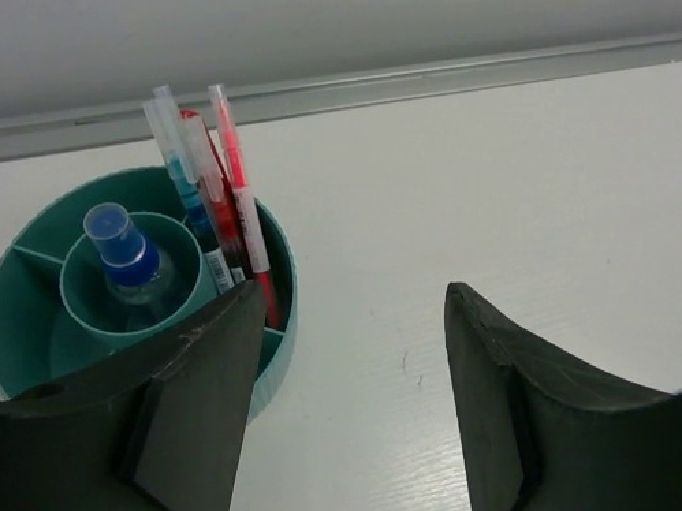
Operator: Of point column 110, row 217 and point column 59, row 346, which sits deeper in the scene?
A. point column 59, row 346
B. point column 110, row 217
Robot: A.
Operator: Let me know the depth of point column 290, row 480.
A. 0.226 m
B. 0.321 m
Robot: B.
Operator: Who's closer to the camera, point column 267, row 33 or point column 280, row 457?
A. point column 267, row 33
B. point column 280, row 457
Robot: B.
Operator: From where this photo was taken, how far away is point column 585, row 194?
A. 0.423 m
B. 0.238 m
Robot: A.
